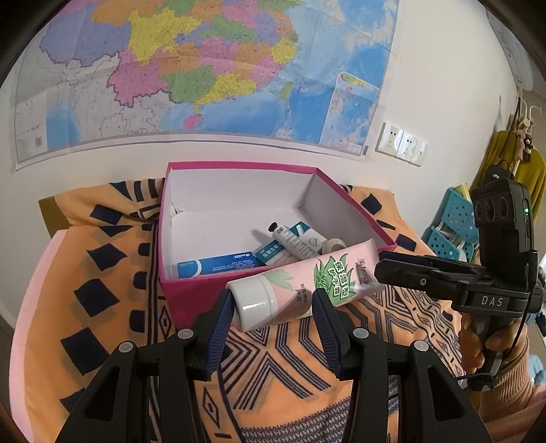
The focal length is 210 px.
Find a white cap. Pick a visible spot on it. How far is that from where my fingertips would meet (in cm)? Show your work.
Where the fingertips would meet: at (273, 294), depth ~ 13.1 cm
White cap: at (256, 309), depth ~ 11.1 cm
Forward = object depth - fingertip depth = 11.1 - 13.1 = -2.0 cm
Right of the fingertips ~ -0.9 cm
Down from the fingertips ~ 0.4 cm
Straight-line distance = sqrt(forward**2 + right**2 + down**2) = sqrt((-2.0)**2 + (-0.9)**2 + 0.4**2) = 2.2 cm
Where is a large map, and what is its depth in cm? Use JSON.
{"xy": [290, 70], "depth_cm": 30.5}
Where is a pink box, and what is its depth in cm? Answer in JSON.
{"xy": [218, 208], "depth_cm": 39.4}
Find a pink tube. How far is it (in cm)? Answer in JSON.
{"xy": [275, 295], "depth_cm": 11.8}
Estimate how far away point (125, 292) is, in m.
0.228
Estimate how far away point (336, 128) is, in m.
0.416
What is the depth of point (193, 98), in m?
0.295
